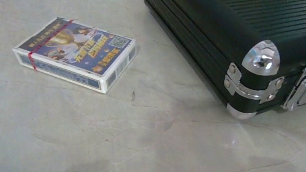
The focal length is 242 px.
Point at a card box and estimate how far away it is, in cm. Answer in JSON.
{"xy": [75, 52], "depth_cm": 20.6}
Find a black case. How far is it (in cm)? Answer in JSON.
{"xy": [256, 9], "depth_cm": 17.2}
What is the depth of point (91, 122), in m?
0.182
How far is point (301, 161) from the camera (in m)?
0.174
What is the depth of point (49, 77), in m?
0.209
